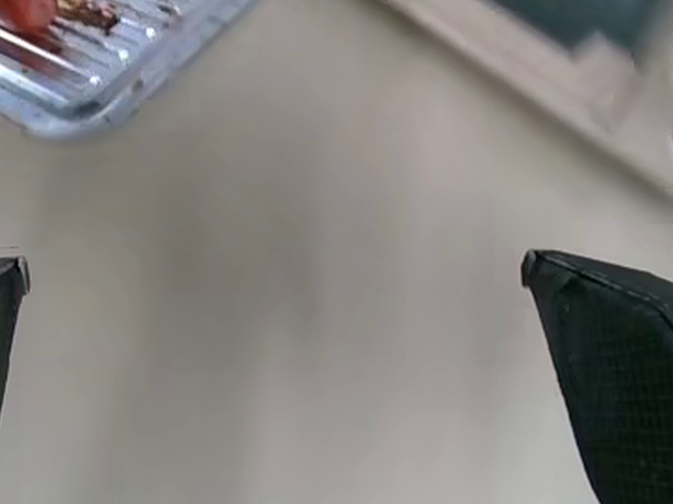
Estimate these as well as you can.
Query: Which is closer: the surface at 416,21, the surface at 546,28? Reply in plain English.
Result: Depth-wise, of the surface at 416,21 and the surface at 546,28, the nearer is the surface at 546,28.
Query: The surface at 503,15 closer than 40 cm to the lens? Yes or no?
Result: Yes
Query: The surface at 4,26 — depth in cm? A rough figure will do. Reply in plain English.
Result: From the viewpoint of this photo, the surface at 4,26 is 21 cm away.
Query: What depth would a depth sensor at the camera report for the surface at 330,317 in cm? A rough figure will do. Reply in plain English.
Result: Measured from the camera, the surface at 330,317 is 27 cm away.
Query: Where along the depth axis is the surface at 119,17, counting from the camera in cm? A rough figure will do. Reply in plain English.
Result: Looking through the camera, the surface at 119,17 is about 22 cm away.
